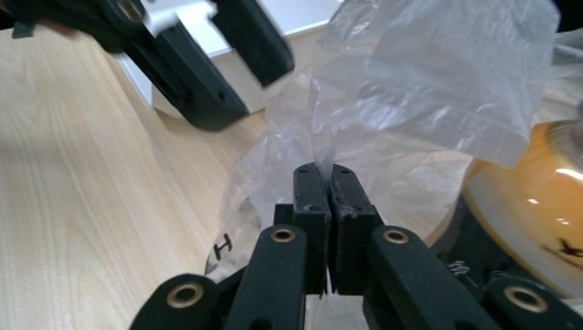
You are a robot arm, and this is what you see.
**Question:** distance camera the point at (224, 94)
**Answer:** 0.11m

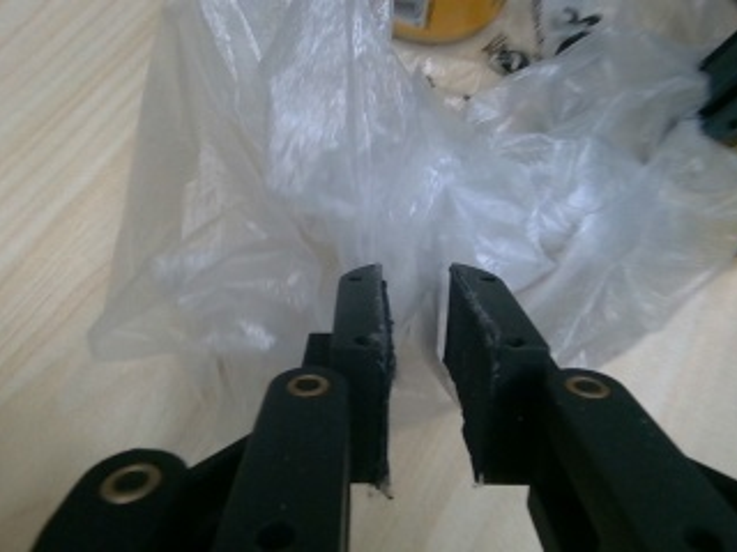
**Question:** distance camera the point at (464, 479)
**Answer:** 0.13m

